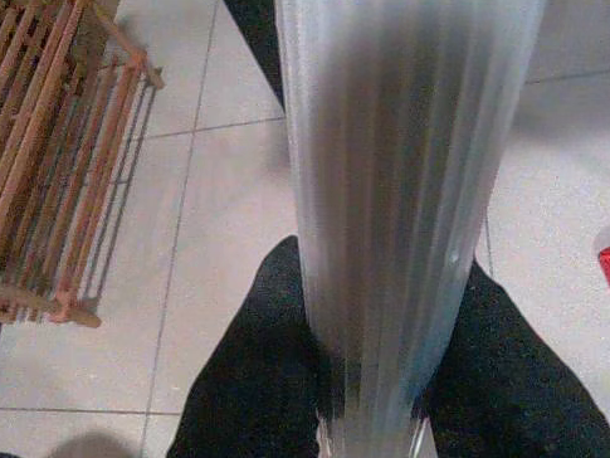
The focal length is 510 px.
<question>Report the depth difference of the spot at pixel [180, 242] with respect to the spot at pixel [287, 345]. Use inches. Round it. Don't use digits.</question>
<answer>thirty-four inches</answer>
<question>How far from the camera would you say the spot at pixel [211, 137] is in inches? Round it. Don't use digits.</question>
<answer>forty inches</answer>
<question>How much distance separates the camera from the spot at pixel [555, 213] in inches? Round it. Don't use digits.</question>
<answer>twenty-nine inches</answer>
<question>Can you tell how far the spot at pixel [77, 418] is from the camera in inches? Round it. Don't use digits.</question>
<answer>thirty-five inches</answer>
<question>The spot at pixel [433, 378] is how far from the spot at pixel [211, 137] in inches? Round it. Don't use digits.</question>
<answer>thirty-nine inches</answer>
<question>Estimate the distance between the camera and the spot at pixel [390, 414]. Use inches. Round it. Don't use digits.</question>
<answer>three inches</answer>
